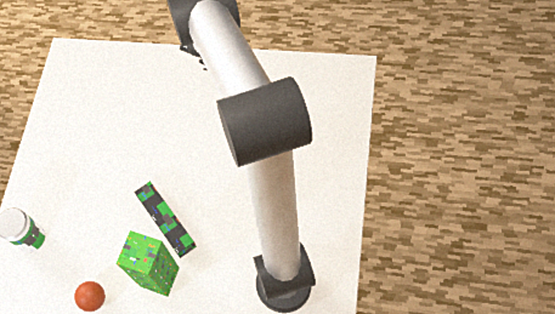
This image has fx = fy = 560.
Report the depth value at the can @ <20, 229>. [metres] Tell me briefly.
1.117 m from the camera.

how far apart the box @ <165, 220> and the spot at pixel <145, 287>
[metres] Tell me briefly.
It comes to 0.155 m.

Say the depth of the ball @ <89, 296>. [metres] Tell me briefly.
Somewhere near 1.100 m.

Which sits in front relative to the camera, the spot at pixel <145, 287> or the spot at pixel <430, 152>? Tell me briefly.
The spot at pixel <145, 287> is in front.

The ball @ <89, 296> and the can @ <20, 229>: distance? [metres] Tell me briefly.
I get 0.209 m.

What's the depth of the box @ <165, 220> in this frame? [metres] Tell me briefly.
Its depth is about 1.201 m.

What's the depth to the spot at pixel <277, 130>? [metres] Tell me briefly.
0.665 m or so.

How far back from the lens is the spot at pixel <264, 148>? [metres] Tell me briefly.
The depth is 0.673 m.

